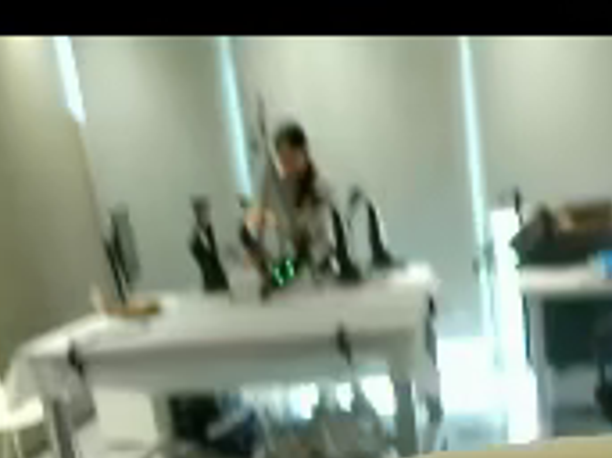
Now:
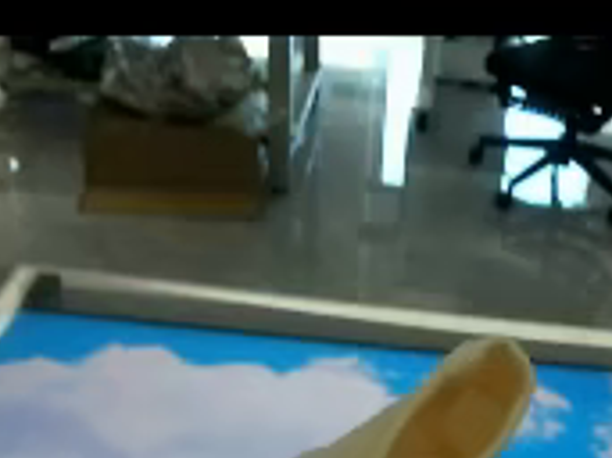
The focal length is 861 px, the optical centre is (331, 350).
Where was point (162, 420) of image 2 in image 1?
out of view
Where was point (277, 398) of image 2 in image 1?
out of view
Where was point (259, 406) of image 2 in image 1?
out of view
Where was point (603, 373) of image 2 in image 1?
out of view
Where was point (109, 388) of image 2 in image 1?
out of view
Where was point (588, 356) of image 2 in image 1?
out of view
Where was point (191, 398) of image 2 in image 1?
out of view
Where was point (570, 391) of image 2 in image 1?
out of view
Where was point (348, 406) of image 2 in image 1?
out of view
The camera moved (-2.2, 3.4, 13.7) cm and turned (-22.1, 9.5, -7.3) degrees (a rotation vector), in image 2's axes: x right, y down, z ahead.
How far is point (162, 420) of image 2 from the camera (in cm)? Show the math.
In image 1: out of view, so can't triangulate
Depth by eye ~ 96.3 cm
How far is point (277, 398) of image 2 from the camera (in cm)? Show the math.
In image 1: out of view, so can't triangulate
Depth by eye ~ 97.8 cm
